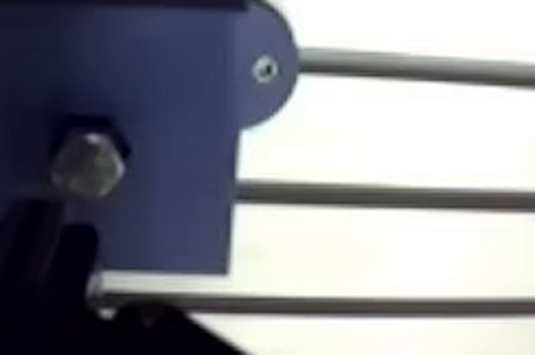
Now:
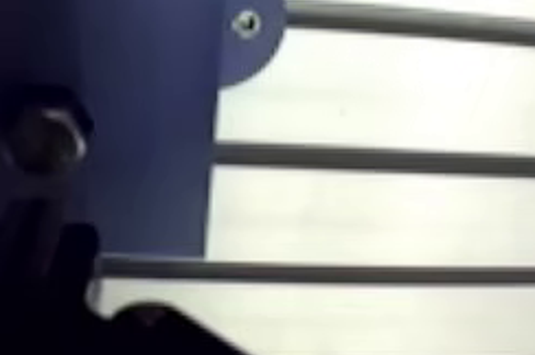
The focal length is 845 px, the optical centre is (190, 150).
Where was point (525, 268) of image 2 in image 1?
[527, 300]
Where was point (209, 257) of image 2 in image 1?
[231, 289]
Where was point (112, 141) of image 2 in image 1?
[147, 169]
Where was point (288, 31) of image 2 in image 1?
[301, 77]
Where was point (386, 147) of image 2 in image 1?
[394, 185]
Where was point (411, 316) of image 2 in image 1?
[420, 347]
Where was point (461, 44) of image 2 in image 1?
[461, 88]
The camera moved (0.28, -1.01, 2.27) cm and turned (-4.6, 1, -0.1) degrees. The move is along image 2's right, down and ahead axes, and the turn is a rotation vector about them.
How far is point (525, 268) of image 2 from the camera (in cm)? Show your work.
Same point in image 1: (527, 300)
Lens distortion: too large to triangulate
Depth ~ 30.7 cm
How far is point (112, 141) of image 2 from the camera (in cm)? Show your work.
Same point in image 1: (147, 169)
Lens distortion: small
Corrected for the turn = (147, 169) rotated by (4.6, -1, 0.1) degrees = (132, 101)
Disparity in y = 101 - 141 = -40 px
Pixels from centre = 101 - 150 = -49 px
Depth = (focal length * move down - pixels from centre * move ahead) / disparity = (845 * (-1.01) - (-49) * 2.27) / (-40) = (-853.45 - (-111.23)) / (-40) = -742.22 / (-40) = 18.6 cm
